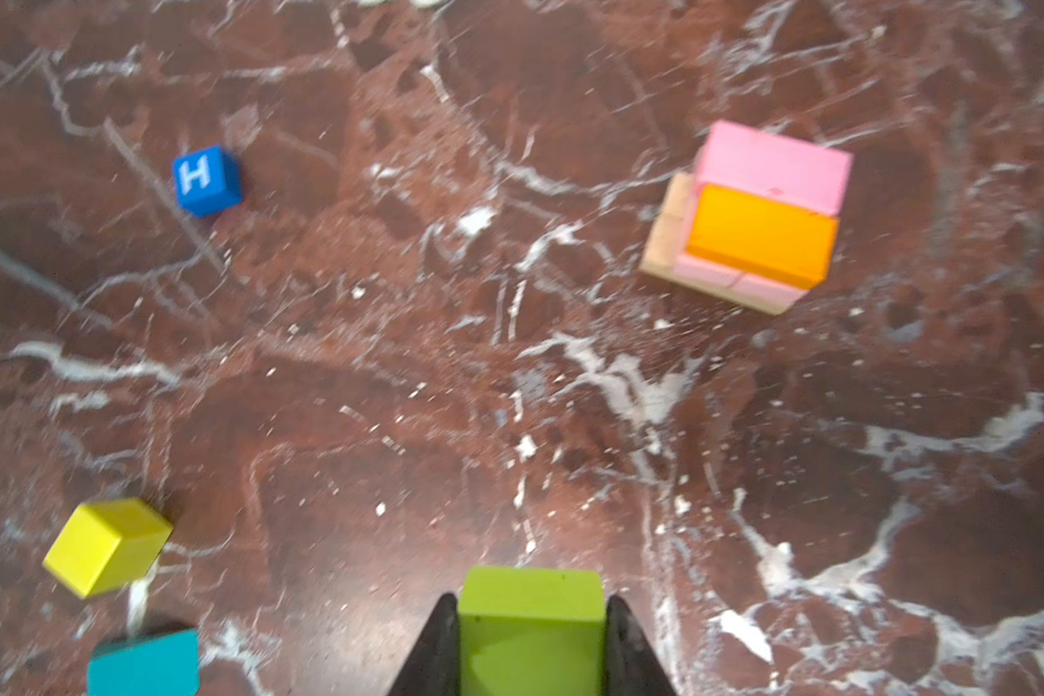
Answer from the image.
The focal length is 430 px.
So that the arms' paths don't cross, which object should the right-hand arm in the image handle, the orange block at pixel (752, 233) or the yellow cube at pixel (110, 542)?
the orange block
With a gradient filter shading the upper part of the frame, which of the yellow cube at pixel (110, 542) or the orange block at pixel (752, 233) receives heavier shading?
the orange block
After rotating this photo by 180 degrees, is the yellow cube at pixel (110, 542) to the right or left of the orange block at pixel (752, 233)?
right
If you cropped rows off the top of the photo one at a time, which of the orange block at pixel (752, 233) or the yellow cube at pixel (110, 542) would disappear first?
the orange block
